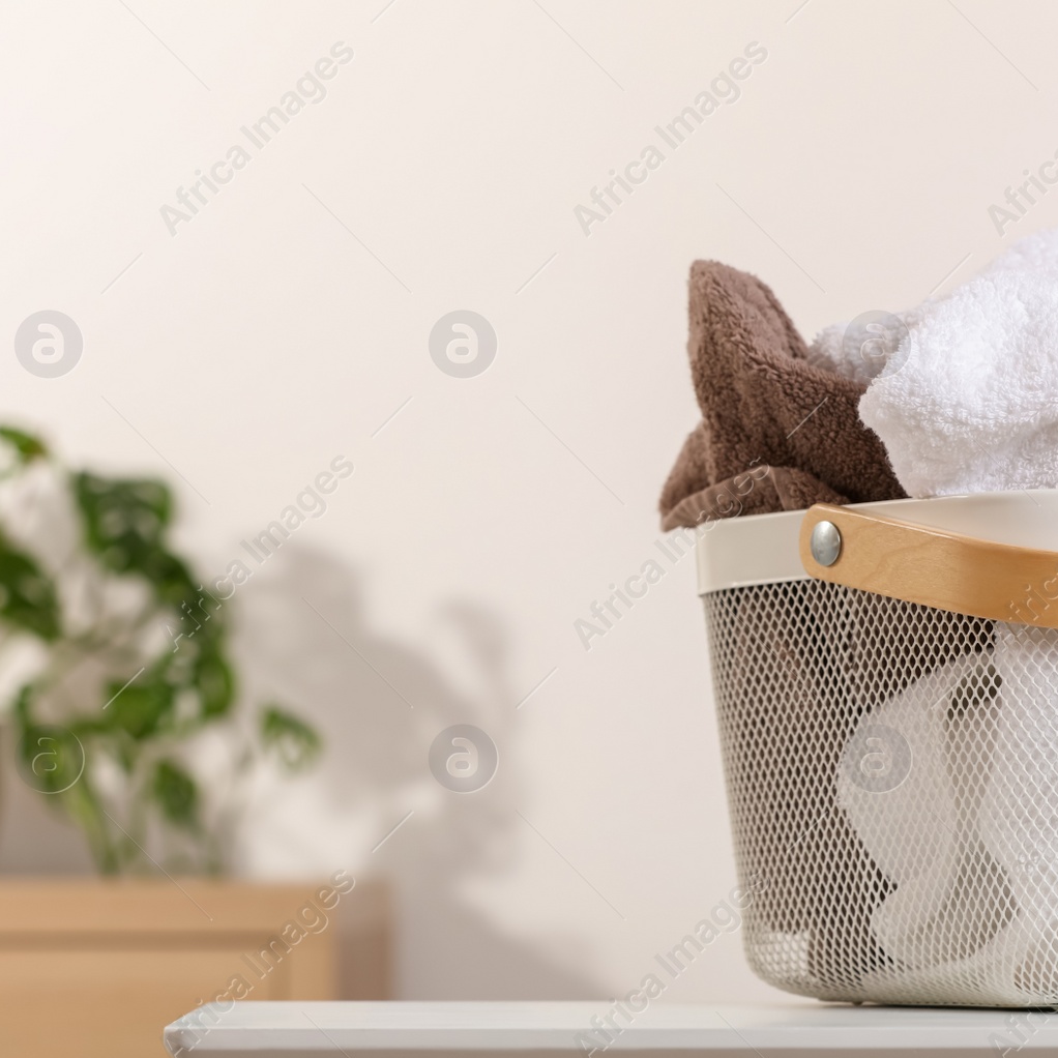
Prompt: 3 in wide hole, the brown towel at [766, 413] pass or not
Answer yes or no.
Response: No

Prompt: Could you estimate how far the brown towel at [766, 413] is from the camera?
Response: 38.6 in

